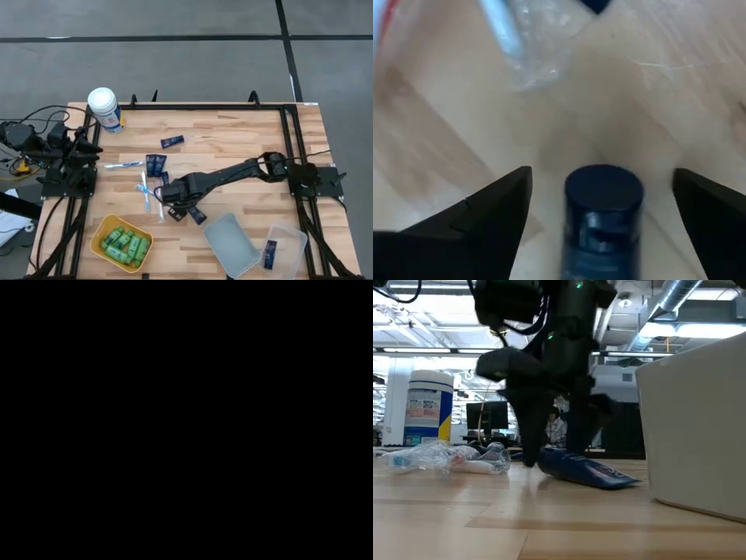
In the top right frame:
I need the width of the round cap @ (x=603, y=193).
~2.6 centimeters
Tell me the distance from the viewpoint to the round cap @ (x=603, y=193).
~9.5 centimeters
